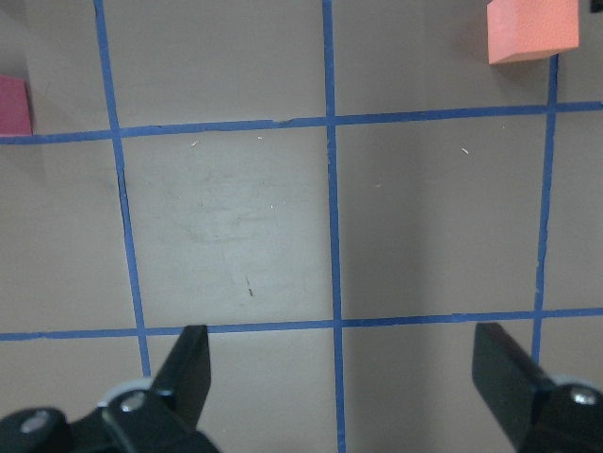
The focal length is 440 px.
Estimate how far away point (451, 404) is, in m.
0.511
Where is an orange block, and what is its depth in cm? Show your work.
Pixel: (526, 28)
Edge pixels: (488, 32), (578, 29)
Size in pixels = sqrt((578 - 488)^2 + (32 - 29)^2) = 90 px
Actual size: about 8.4 cm
Distance from the camera = focal length * actual size / size in pixels = 440 * 8.4 / 90 = 41.1 cm
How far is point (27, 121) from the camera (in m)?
0.469
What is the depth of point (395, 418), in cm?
51.5
